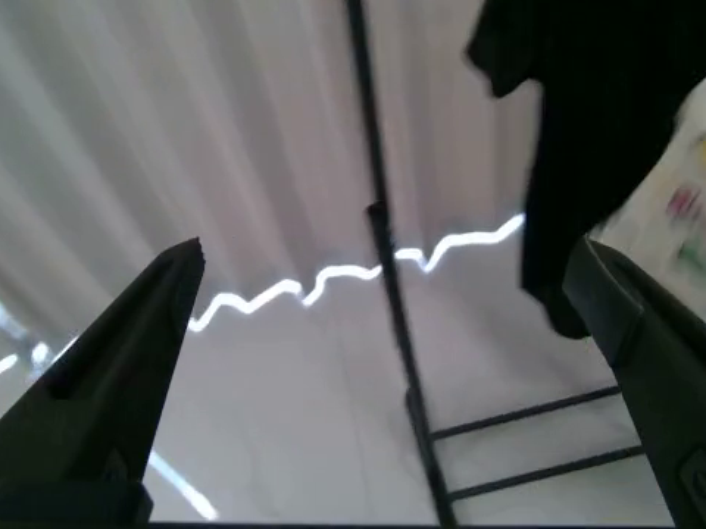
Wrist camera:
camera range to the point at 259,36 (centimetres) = 108
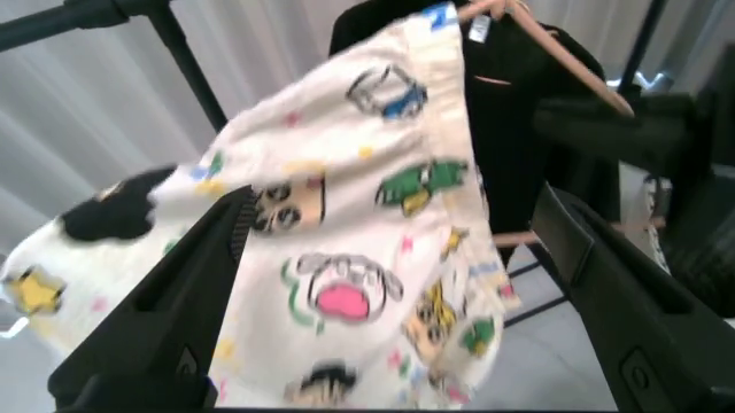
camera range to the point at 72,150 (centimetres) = 110
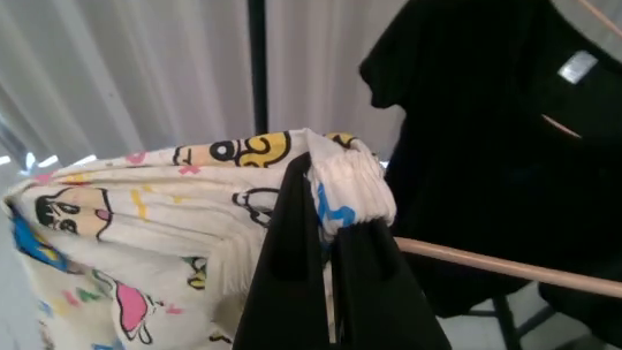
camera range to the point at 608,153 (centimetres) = 44
